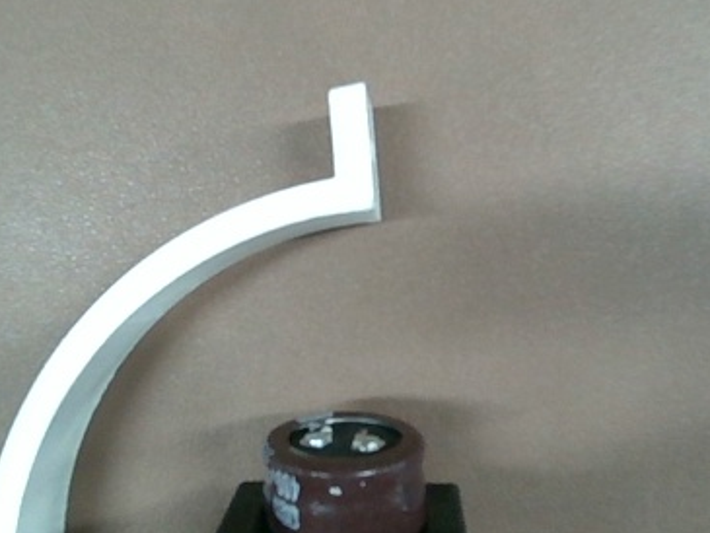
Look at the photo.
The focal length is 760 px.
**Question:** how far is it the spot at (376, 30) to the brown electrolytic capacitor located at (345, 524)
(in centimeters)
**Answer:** ~10.4 centimeters

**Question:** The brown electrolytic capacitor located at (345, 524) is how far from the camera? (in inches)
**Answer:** ~5.2 inches

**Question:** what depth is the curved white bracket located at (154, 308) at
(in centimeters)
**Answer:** ~15.5 centimeters

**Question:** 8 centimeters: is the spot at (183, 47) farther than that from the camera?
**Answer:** yes

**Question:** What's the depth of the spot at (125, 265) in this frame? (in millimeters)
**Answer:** ~172 millimeters

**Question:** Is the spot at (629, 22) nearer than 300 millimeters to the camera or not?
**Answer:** yes

